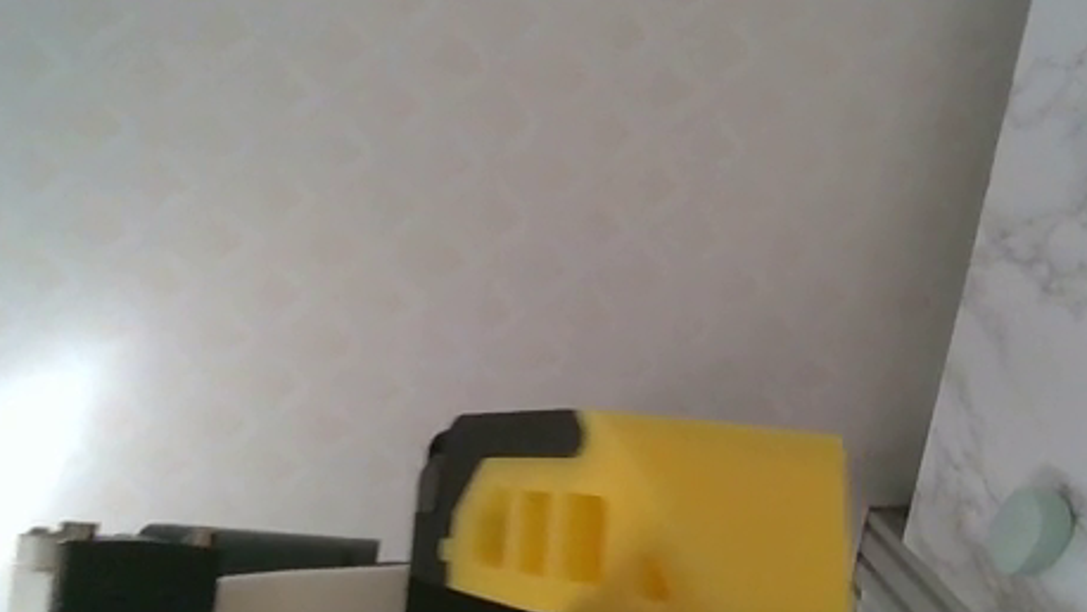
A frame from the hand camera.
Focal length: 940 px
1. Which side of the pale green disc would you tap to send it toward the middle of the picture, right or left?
Right.
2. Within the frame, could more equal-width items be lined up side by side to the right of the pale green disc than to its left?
No.
